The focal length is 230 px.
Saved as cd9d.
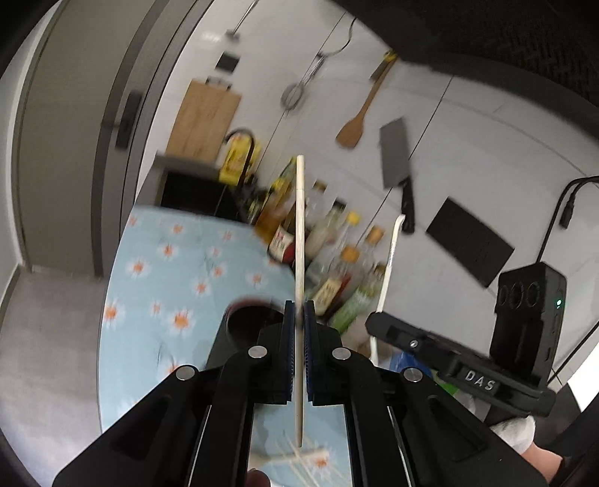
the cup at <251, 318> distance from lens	0.275 metres
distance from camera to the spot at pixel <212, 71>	0.737 metres
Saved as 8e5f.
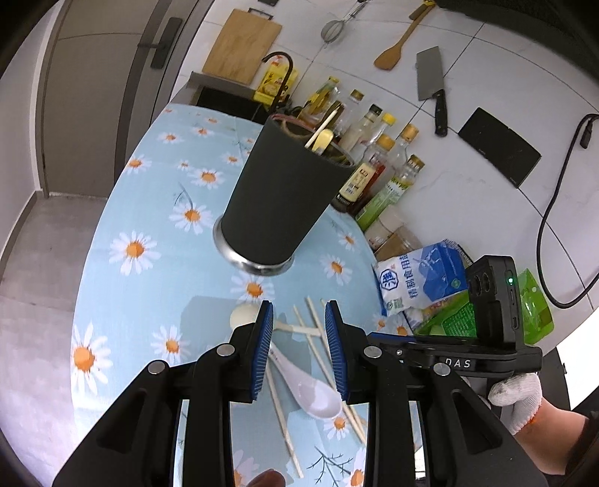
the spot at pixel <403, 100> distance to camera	0.470 metres
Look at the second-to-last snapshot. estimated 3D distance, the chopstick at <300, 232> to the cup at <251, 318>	0.179 metres
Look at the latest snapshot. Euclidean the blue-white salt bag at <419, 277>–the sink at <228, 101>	1.050 metres
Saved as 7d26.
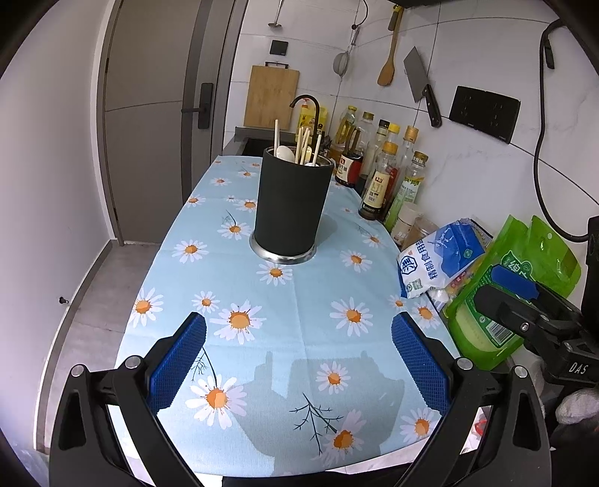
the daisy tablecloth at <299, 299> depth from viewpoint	0.320 metres
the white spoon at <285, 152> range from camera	0.344 metres
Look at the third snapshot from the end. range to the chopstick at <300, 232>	0.136 metres
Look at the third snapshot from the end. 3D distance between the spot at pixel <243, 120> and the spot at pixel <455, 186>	0.962 metres
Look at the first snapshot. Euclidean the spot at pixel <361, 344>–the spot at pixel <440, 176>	0.384 metres
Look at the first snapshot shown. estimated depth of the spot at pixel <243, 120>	0.957 metres
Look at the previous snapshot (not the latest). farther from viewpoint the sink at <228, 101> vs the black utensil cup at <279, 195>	The sink
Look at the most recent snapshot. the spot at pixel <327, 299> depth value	0.329 metres
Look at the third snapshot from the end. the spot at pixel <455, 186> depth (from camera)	0.372 metres
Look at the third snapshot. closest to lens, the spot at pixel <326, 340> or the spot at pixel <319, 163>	The spot at pixel <326, 340>
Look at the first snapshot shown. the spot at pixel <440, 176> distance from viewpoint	0.399 metres
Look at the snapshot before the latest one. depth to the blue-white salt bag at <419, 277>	0.365 metres
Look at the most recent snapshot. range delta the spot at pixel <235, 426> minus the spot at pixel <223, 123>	-0.948 metres
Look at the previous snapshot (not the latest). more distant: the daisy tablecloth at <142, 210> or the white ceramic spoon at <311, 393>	The daisy tablecloth
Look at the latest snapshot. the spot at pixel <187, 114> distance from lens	1.043 metres
